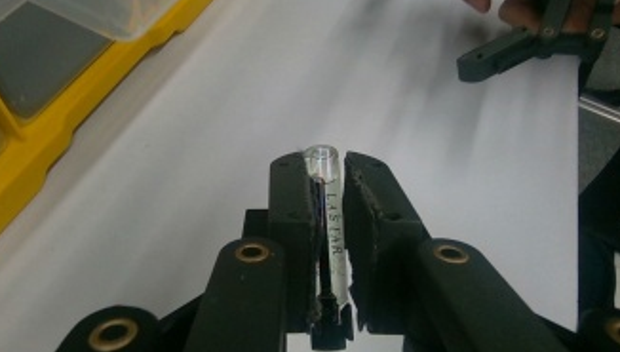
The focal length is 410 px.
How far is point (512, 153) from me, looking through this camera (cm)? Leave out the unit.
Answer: 28.7
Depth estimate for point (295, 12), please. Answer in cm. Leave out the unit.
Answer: 31.9
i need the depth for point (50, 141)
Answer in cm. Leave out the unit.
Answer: 20.2
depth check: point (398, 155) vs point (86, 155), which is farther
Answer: point (398, 155)
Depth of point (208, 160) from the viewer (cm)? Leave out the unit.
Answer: 24.0
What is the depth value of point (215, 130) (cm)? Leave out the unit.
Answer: 25.1
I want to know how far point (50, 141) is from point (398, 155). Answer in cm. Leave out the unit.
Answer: 19.9
